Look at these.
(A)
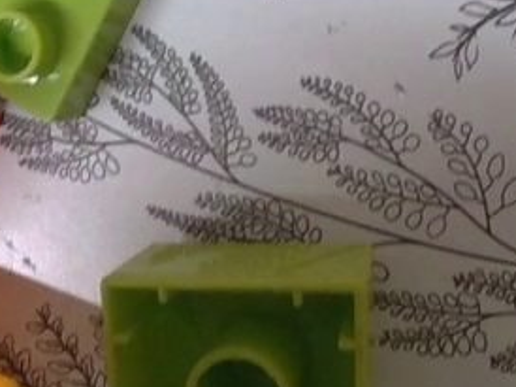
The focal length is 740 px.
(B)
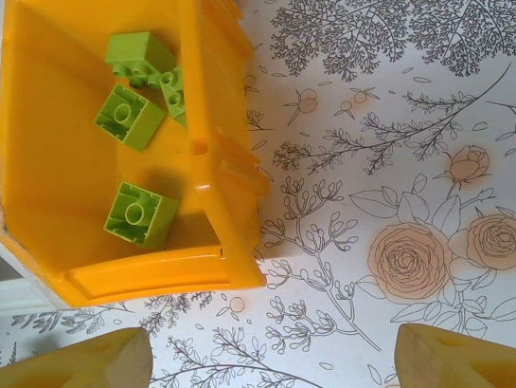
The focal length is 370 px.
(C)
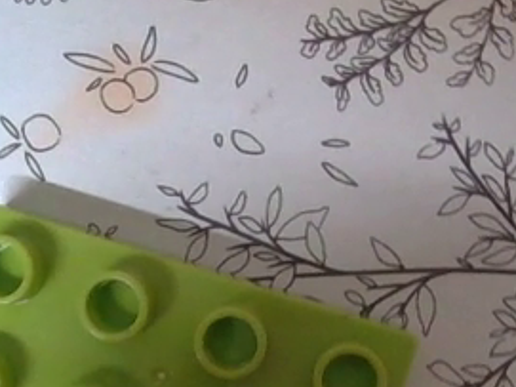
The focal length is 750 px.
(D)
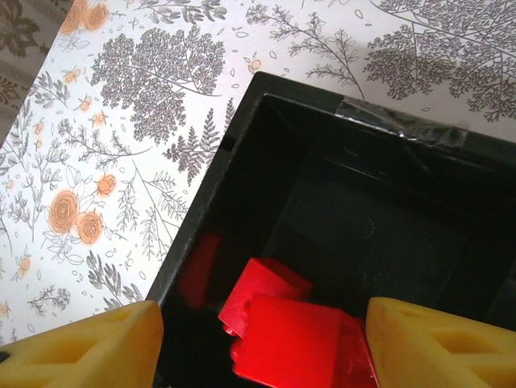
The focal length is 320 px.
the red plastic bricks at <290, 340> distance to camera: 124 mm
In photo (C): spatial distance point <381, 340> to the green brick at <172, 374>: 28 mm
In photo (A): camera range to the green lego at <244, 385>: 101 mm
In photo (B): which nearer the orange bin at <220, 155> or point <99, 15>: The orange bin at <220, 155>
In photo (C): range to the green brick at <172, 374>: 98 mm
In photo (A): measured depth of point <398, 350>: 106 mm
